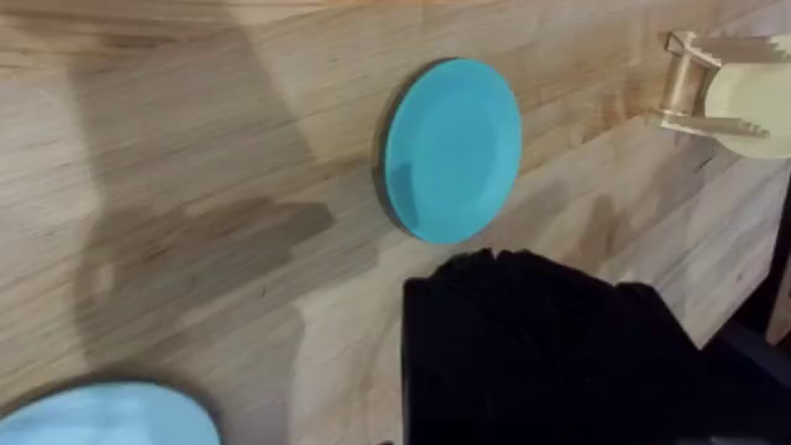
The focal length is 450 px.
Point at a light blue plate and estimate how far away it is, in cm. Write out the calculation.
Location: (454, 135)
Edges: (452, 59), (452, 242)
Size in the image = 242 - 59 = 183 px
Physical size ≈ 11.3 cm
Distance from the camera = focal length × physical size / size in the image = 450 × 11.3 / 183 = 27.8 cm
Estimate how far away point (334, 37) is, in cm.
22.3
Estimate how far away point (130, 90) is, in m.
0.179
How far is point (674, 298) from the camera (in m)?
0.588
